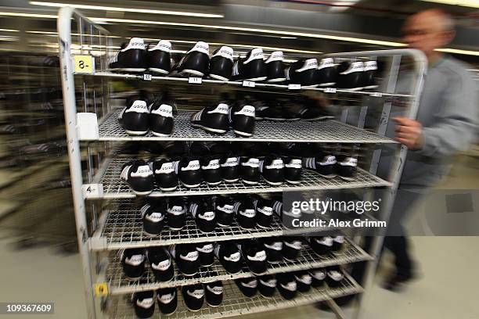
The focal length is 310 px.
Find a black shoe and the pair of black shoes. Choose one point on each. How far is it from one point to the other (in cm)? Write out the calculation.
Black shoe: pixel (162, 116), depth ≈ 95.4 cm
Pair of black shoes: pixel (226, 118), depth ≈ 105.9 cm
Difference across the image ≈ 19.6 cm
Depth difference = 105.9 − 95.4 = 10.5 cm
Total distance = √(difference across the image² + depth difference²) = √(19.6² + 10.5²) = 22.2 cm
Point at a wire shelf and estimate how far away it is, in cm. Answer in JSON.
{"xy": [240, 84], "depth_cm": 99.0}
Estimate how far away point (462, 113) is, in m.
1.113
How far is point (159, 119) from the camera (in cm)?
95.3
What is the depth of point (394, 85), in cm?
124.9
